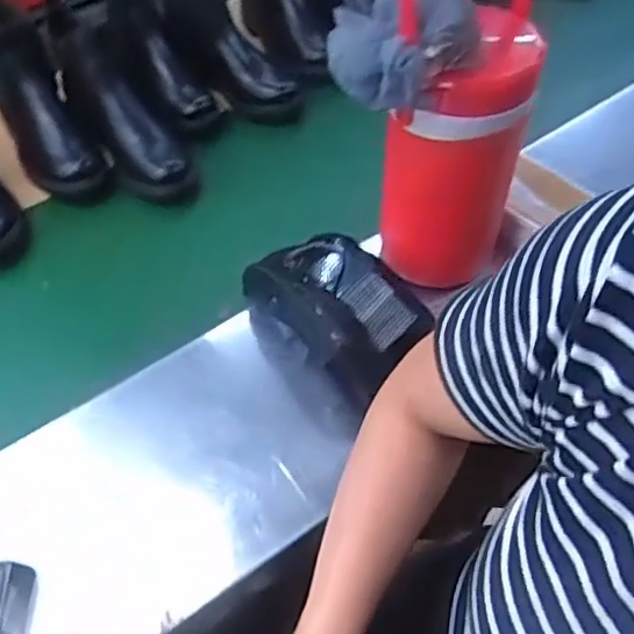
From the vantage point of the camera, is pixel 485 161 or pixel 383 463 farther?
pixel 485 161

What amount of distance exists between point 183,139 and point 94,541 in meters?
0.522

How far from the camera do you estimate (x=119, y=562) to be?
0.569 m

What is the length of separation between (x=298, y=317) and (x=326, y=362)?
0.047 metres

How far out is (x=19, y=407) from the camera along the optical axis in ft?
2.342

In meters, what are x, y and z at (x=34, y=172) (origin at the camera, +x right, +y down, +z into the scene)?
(-0.349, -0.177, 0.844)

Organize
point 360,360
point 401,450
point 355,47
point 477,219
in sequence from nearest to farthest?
1. point 401,450
2. point 355,47
3. point 360,360
4. point 477,219

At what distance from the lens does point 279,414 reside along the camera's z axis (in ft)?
2.117

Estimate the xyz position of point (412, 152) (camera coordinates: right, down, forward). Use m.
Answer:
(0.078, -0.135, 0.588)

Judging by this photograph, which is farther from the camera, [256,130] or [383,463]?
[256,130]

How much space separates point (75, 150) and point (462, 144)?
50.2 centimetres

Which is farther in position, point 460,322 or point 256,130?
point 256,130

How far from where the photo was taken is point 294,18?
96.1 cm

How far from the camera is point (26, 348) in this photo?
73.0 cm

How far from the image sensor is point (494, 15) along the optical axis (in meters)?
0.589

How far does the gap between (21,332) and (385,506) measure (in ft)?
1.546

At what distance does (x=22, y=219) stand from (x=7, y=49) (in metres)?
0.192

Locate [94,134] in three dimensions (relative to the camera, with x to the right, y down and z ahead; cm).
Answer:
(-28.2, -23.0, 87.3)

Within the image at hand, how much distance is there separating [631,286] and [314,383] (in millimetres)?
438

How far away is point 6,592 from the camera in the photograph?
1.623 ft

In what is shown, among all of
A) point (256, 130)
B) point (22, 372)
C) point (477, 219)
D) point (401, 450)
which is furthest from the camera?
point (256, 130)

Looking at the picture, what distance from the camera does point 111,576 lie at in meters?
0.562

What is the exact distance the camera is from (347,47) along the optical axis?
1.718 feet
